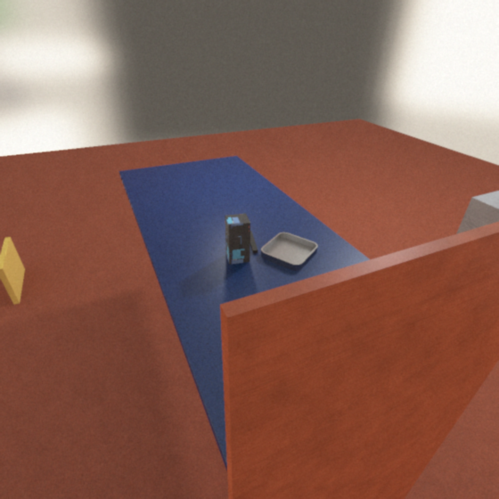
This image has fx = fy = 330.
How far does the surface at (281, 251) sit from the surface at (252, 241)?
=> 11.0 cm
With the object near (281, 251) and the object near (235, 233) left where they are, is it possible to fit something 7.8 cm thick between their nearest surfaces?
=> no
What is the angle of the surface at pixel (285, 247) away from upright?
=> 90 degrees
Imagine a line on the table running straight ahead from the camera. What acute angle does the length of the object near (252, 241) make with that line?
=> 10 degrees
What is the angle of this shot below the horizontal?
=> 34 degrees
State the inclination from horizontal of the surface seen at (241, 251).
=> 90 degrees
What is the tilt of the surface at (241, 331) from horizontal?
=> 90 degrees
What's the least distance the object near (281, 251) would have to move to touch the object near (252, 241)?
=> 1.3 cm
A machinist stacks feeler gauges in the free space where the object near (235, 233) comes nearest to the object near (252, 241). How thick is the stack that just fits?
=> 2.2 cm
